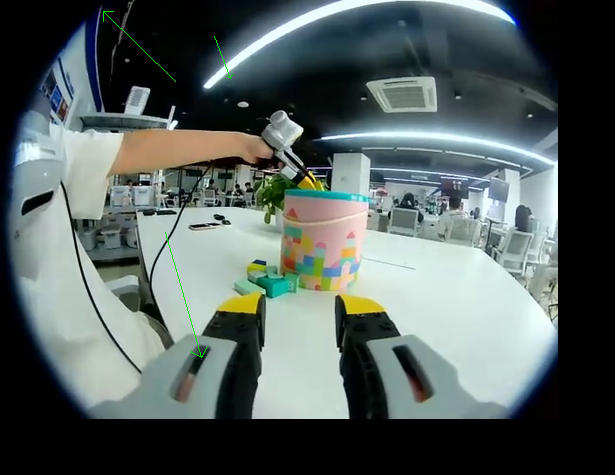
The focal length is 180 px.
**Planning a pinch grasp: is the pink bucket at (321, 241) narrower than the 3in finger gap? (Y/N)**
N

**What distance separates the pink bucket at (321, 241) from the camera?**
Maybe 13.5in.

